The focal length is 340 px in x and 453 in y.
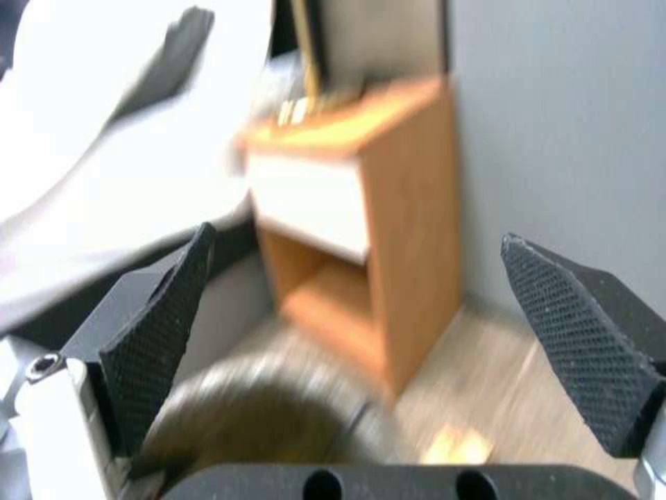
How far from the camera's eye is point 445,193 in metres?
0.750

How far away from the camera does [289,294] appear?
984 millimetres

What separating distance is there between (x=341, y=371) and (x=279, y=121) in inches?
18.53

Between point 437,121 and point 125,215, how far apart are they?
0.658 m

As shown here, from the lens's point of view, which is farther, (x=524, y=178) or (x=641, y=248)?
(x=524, y=178)

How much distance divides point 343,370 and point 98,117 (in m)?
0.667

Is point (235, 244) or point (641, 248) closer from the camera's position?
point (641, 248)

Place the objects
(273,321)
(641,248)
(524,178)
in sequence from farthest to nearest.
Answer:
(273,321)
(524,178)
(641,248)

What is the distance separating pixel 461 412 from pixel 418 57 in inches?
22.92

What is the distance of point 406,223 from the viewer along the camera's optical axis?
658 mm

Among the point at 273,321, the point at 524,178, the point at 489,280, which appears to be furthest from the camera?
the point at 273,321

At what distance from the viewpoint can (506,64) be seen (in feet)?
2.069

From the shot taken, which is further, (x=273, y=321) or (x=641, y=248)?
(x=273, y=321)

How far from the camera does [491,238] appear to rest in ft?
2.550

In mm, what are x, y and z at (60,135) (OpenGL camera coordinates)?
(-505, 163, -618)

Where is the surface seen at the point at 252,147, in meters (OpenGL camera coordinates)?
(-0.184, 0.178, -0.762)

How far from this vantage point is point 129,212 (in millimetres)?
699

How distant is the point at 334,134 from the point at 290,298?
1.550 feet

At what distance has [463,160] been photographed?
76.0 centimetres

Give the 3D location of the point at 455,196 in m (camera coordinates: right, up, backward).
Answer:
(0.283, 0.098, -0.785)

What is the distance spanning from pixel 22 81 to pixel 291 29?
630 millimetres

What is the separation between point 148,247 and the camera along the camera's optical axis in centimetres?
73.1

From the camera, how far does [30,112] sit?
613 millimetres
